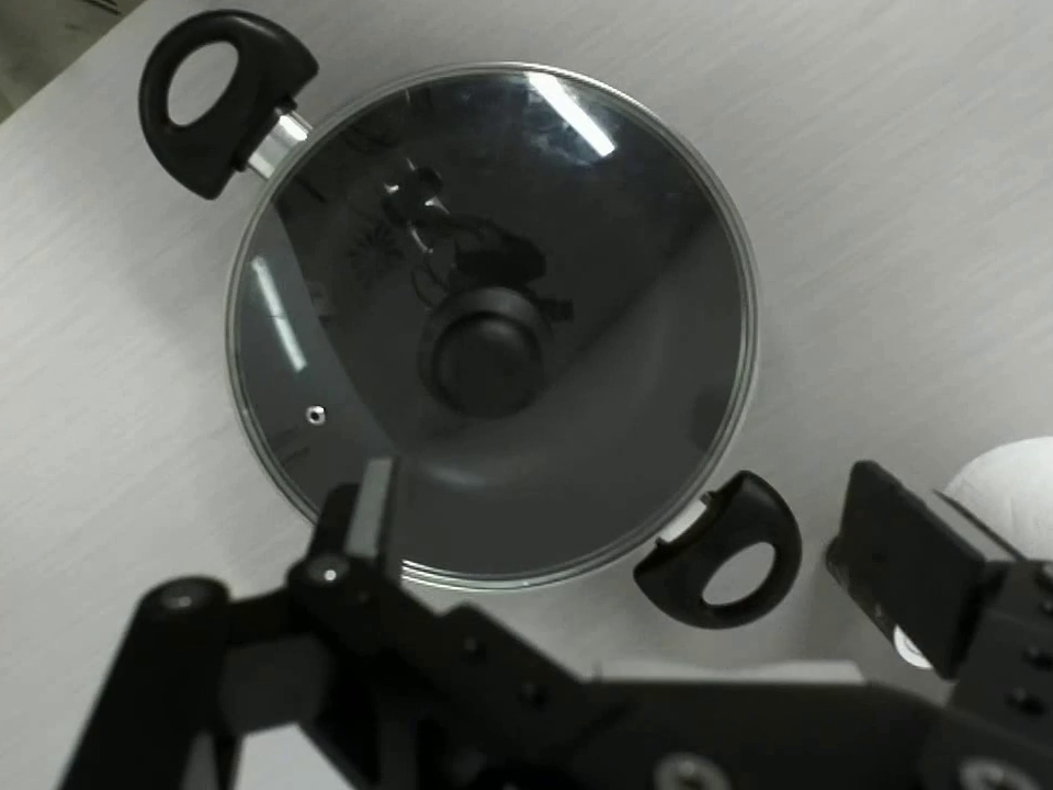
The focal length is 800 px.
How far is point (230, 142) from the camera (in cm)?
36.2
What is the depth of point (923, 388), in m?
0.48
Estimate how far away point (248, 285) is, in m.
0.39
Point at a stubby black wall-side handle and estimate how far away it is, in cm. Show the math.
Pixel: (737, 516)
Edge pixels: (670, 616), (788, 504)
Size in pixels = √((788 − 670)² + (616 − 504)²) = 163 px
Physical size ≈ 8.2 cm
Distance = focal length × physical size ÷ size in pixels = 800 × 8.2 ÷ 163 = 40.2 cm
